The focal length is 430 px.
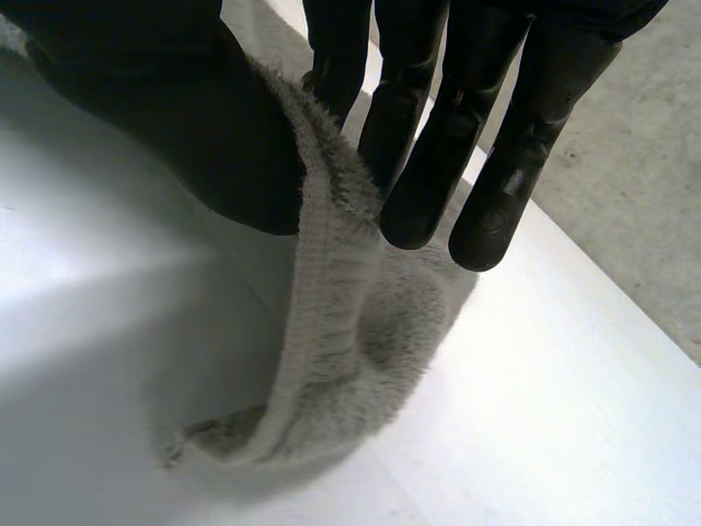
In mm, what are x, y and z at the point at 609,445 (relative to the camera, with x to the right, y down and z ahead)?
(166, 117, 269)

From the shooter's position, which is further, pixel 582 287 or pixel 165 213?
pixel 582 287

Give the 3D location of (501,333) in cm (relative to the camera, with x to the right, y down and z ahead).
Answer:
(10.0, 4.8, 27.9)

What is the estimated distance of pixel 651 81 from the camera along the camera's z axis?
51.8 centimetres

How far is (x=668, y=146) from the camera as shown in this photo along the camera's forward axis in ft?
1.715

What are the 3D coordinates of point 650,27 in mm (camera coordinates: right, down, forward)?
(360, -275, 508)

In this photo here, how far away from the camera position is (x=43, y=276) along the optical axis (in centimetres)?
13.7

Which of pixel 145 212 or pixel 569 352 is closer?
pixel 145 212

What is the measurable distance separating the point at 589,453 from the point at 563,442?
2.4cm

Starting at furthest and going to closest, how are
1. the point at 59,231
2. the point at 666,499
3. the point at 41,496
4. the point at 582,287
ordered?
1. the point at 582,287
2. the point at 666,499
3. the point at 59,231
4. the point at 41,496

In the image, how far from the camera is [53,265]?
14.0cm

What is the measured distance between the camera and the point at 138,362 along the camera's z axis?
13.7cm

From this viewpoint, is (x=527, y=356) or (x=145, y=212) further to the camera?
(x=527, y=356)

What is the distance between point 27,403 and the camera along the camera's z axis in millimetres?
115

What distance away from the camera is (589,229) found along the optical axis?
591 mm

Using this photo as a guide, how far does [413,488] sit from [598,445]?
16.3 cm

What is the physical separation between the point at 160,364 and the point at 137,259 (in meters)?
0.042

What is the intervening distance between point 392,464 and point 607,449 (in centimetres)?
17.9

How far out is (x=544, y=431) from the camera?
237 mm

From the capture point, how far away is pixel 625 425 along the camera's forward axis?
0.984 ft

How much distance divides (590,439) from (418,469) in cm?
15.1

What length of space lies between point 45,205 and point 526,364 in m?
0.264

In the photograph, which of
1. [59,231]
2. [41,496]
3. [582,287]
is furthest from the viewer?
[582,287]
